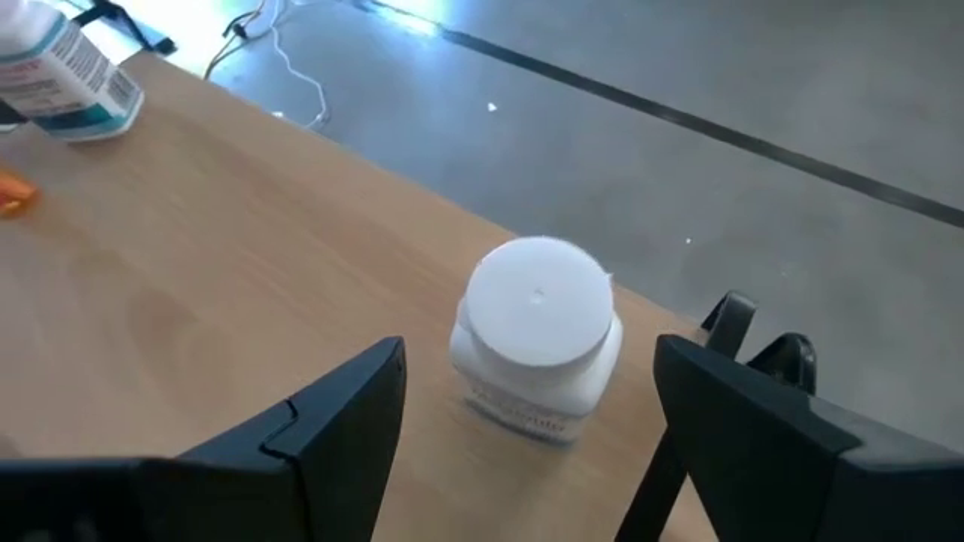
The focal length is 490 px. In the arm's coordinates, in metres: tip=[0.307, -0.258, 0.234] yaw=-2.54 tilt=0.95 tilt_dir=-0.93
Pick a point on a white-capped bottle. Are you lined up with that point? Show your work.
White-capped bottle: pixel (536, 337)
Where the gripper would land, going straight down: (537, 383)
Error right in the image: about 0.000 m
Error up in the image: about 0.009 m
Image right, in the arm's axes = (cos(yaw), sin(yaw)) = (cos(-2.54), sin(-2.54)) = (-0.824, -0.566)
Image up, in the arm's axes = (-sin(yaw), cos(yaw)) = (0.566, -0.824)
Move = error right * image right + error up * image up = 0.000 * (-0.824, -0.566) + 0.009 * (0.566, -0.824) = (0.005, -0.007) m
Goal = tip + move = (0.307, -0.258) + (0.005, -0.007) = (0.312, -0.265) m
Distance to move = sqrt(0.005^2 + (-0.007)^2) = 0.009 m
Lined up (within 0.02 m)? 0.009 < 0.02, so yes
